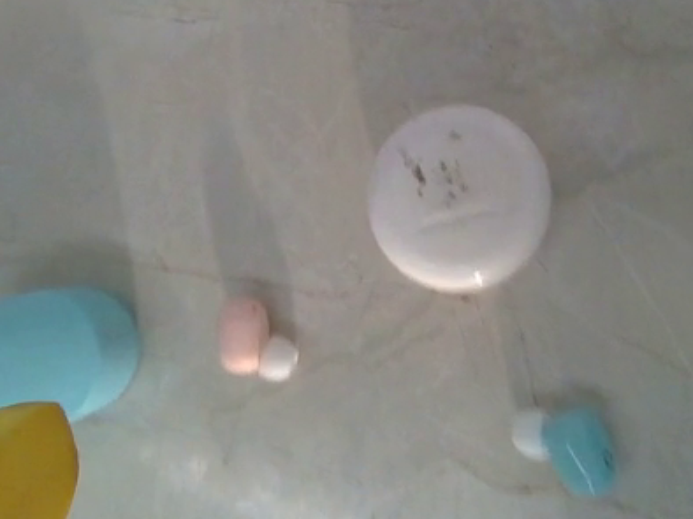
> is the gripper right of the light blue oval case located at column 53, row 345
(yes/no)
yes
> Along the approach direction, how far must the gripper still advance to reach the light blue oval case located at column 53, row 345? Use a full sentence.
In the gripper's forward direction, the gap from the tips to the light blue oval case located at column 53, row 345 measures 0.088 meters.
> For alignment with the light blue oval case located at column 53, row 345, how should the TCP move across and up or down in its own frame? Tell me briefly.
Move 0.103 meters left and 0.059 meters down.
